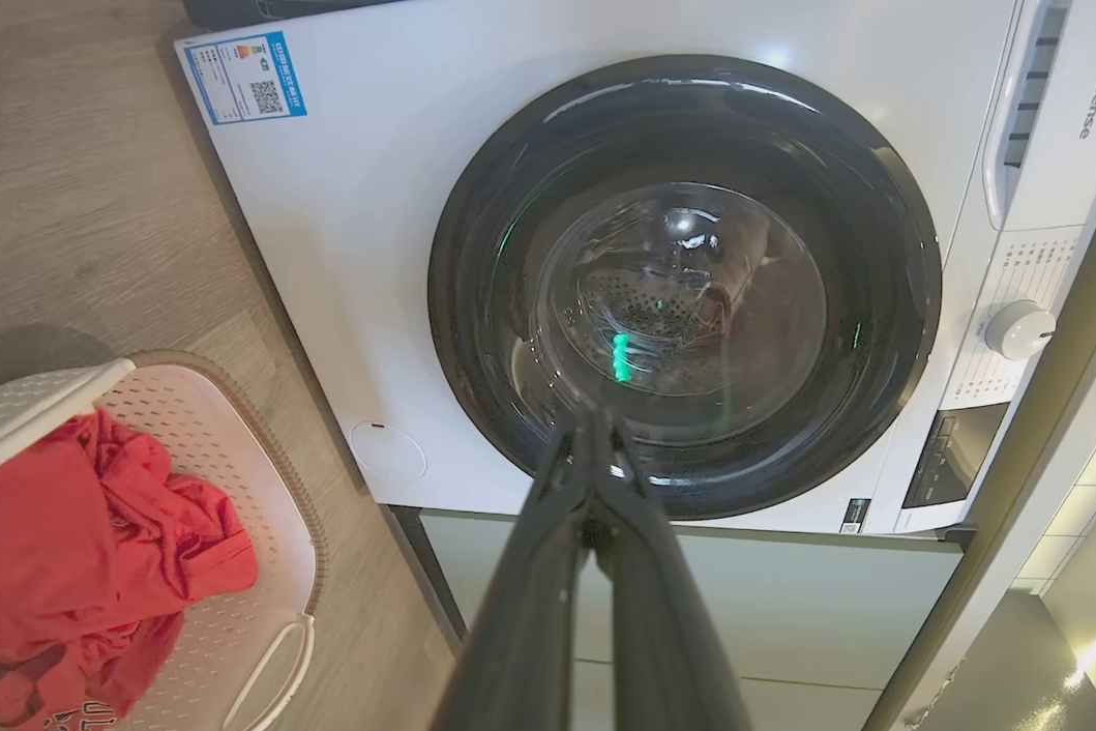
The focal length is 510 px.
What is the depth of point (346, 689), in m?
0.739
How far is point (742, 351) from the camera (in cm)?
52.2
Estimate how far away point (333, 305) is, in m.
0.568
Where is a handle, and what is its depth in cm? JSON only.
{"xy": [263, 721], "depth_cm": 38.7}
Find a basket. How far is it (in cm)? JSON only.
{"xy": [217, 697], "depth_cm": 39.4}
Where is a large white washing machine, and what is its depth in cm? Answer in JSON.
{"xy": [714, 213], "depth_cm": 44.8}
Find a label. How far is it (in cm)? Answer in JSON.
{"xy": [245, 79], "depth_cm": 44.7}
